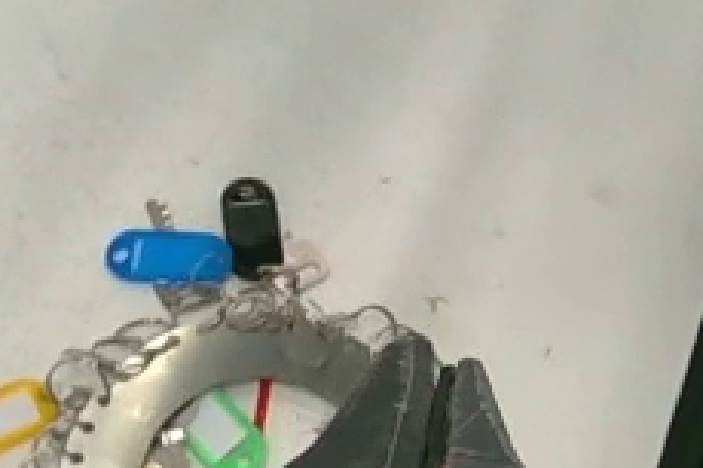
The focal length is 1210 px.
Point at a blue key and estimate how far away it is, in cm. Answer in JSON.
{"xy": [169, 258], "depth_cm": 46.6}
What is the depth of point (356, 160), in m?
0.520
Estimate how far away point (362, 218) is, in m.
0.504
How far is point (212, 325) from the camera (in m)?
0.458
